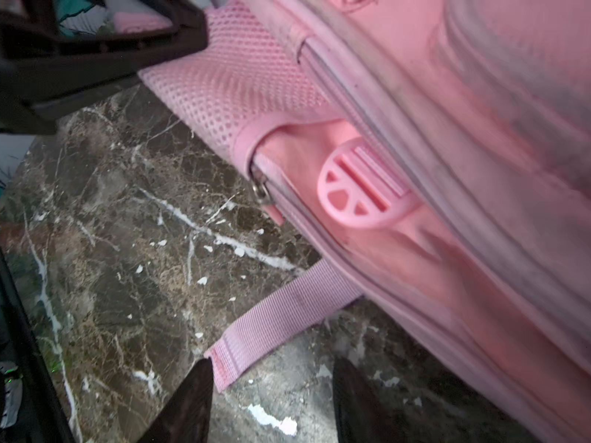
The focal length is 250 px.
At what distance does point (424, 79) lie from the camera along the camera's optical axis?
0.359 ft

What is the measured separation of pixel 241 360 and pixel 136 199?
0.563ft

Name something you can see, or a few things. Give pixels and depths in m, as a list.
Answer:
- strap (275, 318): 0.154 m

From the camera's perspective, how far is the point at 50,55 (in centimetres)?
7.6

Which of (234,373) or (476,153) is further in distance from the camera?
(234,373)

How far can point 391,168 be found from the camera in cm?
9.9

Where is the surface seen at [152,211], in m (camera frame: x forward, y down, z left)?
(0.214, -0.008, 0.131)

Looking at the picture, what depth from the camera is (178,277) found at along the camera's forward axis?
186 mm

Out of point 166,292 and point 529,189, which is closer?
point 529,189

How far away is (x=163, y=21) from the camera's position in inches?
4.22

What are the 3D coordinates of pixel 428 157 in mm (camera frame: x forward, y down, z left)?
(94, -21, -46)

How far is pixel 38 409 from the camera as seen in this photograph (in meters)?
0.190

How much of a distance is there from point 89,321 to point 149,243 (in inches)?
3.55

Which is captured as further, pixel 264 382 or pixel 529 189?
pixel 264 382

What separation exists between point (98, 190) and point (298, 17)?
0.855 feet

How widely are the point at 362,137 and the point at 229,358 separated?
0.475 ft

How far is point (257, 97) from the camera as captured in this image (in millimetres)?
105

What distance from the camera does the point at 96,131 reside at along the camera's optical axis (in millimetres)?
276
